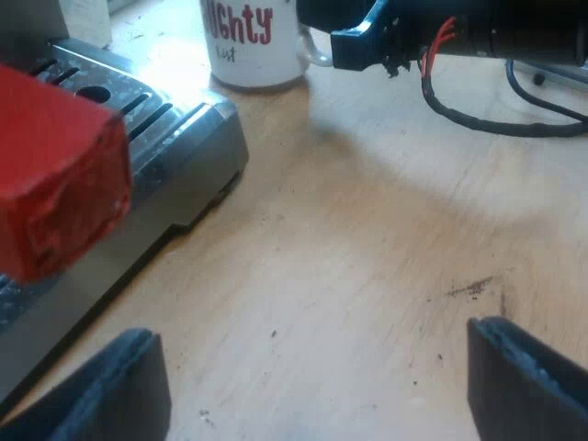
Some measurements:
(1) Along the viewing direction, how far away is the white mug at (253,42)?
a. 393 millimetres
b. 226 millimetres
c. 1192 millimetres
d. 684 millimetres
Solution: a
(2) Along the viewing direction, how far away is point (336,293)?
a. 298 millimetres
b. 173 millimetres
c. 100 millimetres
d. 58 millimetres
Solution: a
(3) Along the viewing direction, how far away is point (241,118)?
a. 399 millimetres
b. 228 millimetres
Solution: a
